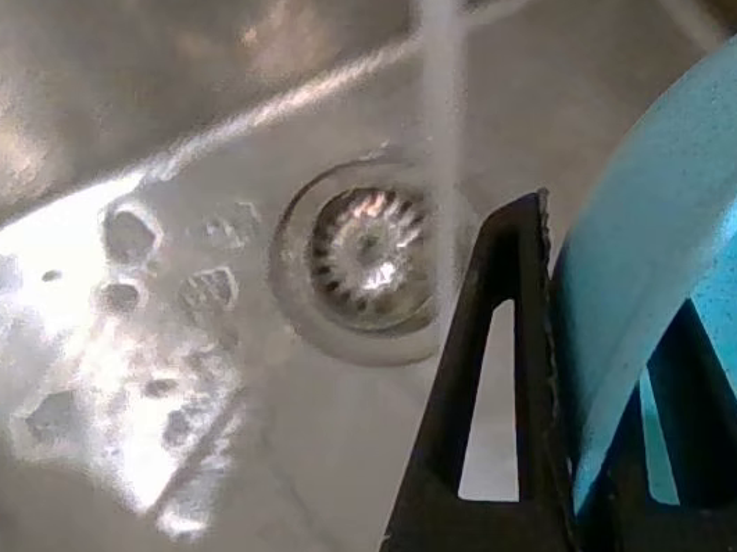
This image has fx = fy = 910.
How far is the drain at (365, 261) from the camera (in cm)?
46.3
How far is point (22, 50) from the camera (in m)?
0.366
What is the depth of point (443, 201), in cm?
47.9
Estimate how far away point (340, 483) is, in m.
0.423
